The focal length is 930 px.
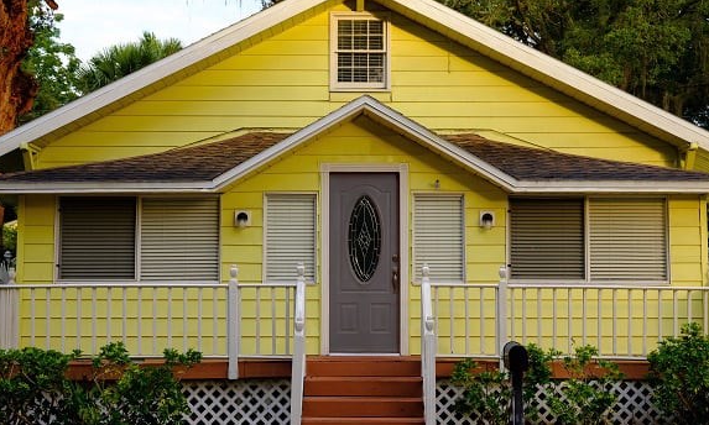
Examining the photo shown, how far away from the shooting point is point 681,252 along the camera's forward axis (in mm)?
11822

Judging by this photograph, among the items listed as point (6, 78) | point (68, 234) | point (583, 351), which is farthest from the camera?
point (6, 78)

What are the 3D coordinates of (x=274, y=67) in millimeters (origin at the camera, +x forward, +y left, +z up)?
(12649, 1096, 1982)

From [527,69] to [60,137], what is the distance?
634 cm

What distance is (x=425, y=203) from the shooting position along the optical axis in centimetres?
1167

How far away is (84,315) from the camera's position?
11.6 m

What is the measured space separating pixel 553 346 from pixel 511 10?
1501 cm

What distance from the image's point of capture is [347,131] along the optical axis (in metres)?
11.6

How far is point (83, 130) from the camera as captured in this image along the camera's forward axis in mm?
12508

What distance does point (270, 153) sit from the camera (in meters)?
10.7

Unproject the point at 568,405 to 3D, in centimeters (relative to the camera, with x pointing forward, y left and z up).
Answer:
(985, -228, -206)

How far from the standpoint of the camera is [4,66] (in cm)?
1886

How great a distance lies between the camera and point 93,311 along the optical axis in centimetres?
1030

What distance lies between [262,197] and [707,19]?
20221 mm

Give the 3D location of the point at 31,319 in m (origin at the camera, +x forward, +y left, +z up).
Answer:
(10.50, 3.65, -1.21)

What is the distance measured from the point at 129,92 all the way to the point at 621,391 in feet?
23.5

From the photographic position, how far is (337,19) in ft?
41.9

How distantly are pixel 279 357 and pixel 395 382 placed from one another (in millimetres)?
1340

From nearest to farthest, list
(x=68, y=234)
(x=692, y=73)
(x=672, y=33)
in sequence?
(x=68, y=234)
(x=672, y=33)
(x=692, y=73)

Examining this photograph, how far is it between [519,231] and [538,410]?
2393 mm

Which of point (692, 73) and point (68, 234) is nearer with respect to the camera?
point (68, 234)

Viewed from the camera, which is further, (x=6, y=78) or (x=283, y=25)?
(x=6, y=78)
